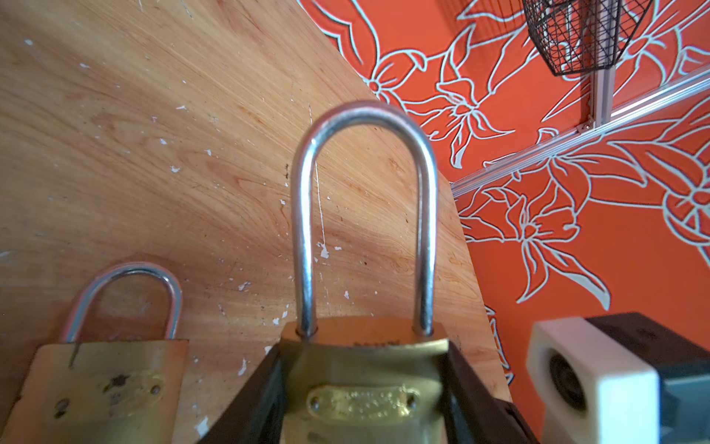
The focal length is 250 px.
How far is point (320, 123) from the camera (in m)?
0.072
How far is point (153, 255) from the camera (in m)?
0.133
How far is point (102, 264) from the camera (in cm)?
11.7
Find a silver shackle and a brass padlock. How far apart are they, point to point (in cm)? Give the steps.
Silver shackle: pixel (358, 113), depth ≈ 7.1 cm
Brass padlock: pixel (363, 386), depth ≈ 7.6 cm
Gap in the image plane ≈ 7.6 cm
Depth gap = 7.6 - 7.1 = 0.5 cm
Straight-line distance = √(gap in the image plane² + depth gap²) = √(7.6² + 0.5²) = 7.6 cm
